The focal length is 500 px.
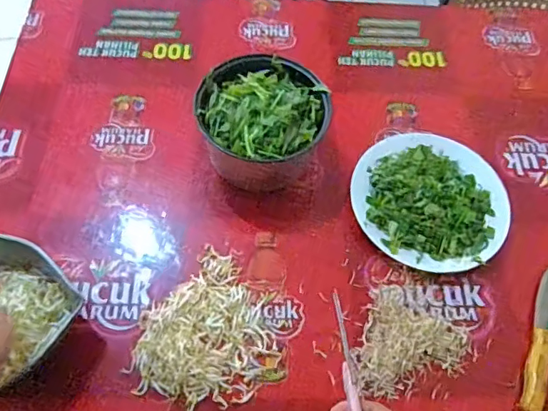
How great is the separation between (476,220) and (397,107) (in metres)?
0.224

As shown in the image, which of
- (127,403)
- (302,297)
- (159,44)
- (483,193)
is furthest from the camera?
(159,44)

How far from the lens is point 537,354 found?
0.615 meters

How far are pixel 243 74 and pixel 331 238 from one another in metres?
0.256

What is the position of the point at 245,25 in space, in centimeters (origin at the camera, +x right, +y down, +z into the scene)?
(-5.0, -31.2, 86.7)

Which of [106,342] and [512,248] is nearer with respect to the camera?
[106,342]

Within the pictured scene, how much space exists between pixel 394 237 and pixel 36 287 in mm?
457

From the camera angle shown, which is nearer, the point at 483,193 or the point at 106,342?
the point at 106,342

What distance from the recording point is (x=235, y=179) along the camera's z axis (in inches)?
28.47

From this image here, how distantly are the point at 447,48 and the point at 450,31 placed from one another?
43mm

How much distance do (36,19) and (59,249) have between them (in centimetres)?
43.2

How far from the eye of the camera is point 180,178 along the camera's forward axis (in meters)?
0.719

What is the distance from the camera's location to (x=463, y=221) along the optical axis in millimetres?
678

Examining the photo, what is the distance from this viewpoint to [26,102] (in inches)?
30.08

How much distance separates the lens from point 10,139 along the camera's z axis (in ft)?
2.410

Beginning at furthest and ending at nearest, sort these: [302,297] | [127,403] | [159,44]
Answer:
[159,44] → [302,297] → [127,403]

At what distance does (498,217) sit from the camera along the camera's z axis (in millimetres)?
699

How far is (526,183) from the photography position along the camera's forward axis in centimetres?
75.0

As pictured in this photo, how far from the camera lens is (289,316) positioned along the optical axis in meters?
0.637

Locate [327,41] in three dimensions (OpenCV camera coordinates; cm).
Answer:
(9.1, -28.1, 85.9)

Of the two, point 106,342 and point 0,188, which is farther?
point 0,188

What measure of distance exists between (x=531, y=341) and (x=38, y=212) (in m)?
0.670

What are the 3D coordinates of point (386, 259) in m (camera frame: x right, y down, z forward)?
(0.153, 0.073, 0.682)
